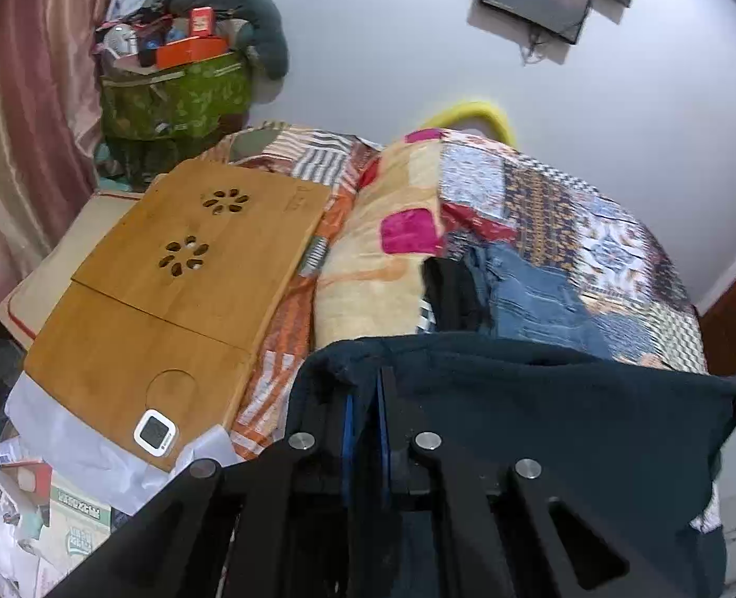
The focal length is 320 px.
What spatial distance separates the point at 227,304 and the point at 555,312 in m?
0.442

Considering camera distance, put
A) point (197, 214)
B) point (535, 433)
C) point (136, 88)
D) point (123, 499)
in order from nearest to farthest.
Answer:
point (535, 433)
point (123, 499)
point (197, 214)
point (136, 88)

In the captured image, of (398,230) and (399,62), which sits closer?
(398,230)

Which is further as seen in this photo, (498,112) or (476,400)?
(498,112)

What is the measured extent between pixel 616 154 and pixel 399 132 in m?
1.037

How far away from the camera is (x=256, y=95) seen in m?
1.218

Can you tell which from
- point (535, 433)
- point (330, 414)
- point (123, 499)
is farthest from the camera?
point (123, 499)

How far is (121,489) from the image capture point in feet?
0.865

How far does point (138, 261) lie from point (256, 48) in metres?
1.096

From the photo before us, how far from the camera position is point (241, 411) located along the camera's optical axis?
13.14 inches

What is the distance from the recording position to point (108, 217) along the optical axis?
1.994 ft

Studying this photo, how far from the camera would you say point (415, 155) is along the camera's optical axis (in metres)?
0.578

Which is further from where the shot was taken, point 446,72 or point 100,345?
point 446,72

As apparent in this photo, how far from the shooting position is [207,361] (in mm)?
323

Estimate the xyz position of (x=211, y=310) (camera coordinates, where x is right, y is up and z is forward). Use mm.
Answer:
(-191, -14, 362)

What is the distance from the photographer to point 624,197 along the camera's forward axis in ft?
3.878

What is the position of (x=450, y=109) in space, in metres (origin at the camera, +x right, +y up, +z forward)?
(0.346, 0.787, 1.145)

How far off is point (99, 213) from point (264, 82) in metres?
0.970

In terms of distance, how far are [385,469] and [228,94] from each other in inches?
54.03

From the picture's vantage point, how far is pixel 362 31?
949 millimetres

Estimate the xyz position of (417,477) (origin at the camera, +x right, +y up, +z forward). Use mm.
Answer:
(12, -42, 68)

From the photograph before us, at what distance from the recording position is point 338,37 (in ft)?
3.212

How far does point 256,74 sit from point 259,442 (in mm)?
1451
